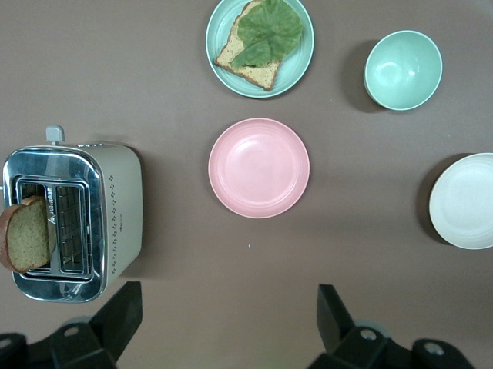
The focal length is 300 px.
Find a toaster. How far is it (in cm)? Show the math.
Location: (89, 182)
Edge pixels: (72, 145), (72, 302)
Apparent size = 302 - 145 = 157 px
True size ≈ 25.2 cm
Distance from the camera = focal length × true size / apparent size = 300 × 25.2 / 157 = 48.2 cm
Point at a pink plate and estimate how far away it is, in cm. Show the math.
Location: (259, 163)
Edge pixels: (209, 167), (309, 167)
Apparent size = 309 - 209 = 100 px
True size ≈ 20.1 cm
Distance from the camera = focal length × true size / apparent size = 300 × 20.1 / 100 = 60.3 cm
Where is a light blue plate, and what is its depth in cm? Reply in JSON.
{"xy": [293, 67], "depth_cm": 56.3}
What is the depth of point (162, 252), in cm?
64.4
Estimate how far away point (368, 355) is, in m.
0.093
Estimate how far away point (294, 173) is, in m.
0.607
